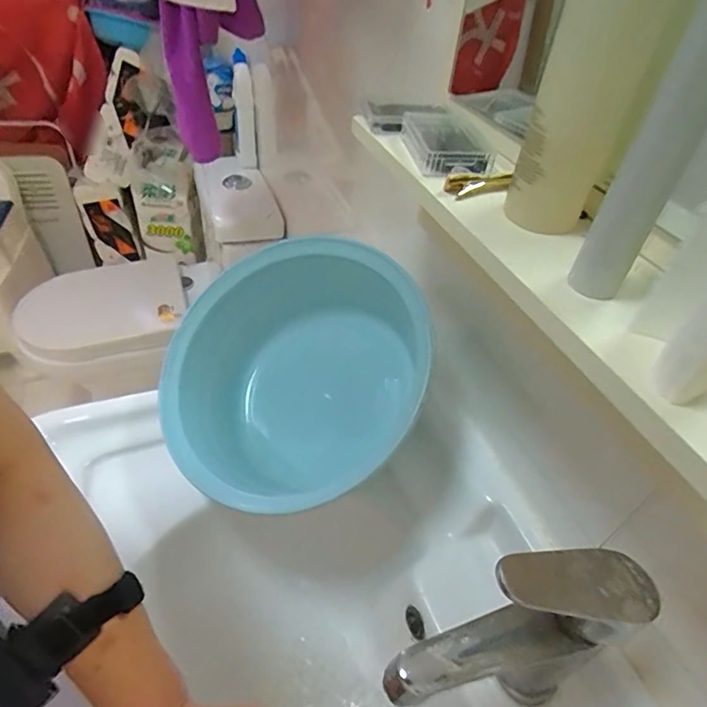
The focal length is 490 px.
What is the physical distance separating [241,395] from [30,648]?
0.310 metres

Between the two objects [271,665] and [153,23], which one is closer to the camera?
[271,665]

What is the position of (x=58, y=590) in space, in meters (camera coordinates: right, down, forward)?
(-0.188, 0.152, 0.307)

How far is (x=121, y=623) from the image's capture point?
31.8 centimetres

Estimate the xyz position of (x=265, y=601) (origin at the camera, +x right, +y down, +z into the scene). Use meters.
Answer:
(-0.094, 0.264, 0.513)

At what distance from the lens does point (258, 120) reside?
124.0cm

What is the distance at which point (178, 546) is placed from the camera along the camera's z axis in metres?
0.537

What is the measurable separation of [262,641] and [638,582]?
1.239 ft

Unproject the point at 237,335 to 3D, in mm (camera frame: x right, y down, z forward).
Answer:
(-136, -21, 579)

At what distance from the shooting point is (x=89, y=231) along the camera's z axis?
1880 millimetres

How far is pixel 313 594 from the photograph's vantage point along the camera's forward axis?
0.504 meters

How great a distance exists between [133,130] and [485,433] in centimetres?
180.1

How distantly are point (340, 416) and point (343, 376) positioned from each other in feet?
0.150

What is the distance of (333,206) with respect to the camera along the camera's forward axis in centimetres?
120.5

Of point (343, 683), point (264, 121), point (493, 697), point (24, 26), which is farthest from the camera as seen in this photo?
point (24, 26)

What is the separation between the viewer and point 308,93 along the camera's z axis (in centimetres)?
174.9

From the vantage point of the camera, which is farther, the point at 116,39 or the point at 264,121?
the point at 116,39

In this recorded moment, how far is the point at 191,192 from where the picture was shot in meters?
1.730

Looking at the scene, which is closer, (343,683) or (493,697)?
(493,697)

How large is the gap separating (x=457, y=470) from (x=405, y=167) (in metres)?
0.307

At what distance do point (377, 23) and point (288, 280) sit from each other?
0.369 metres

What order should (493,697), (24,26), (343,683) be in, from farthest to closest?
(24,26) → (343,683) → (493,697)

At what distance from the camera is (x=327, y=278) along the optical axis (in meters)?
0.540
